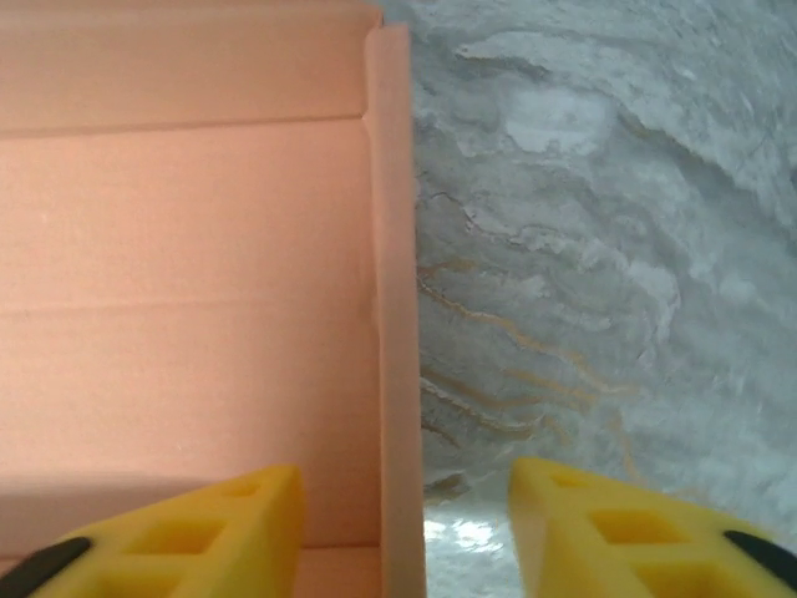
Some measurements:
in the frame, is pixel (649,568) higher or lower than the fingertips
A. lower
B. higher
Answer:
A
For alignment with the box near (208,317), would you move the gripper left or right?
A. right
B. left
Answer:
B
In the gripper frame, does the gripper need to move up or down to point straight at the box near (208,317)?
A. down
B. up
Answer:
B
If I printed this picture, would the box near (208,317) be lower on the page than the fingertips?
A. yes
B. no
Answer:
B
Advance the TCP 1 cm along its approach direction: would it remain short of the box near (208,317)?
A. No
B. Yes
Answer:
B
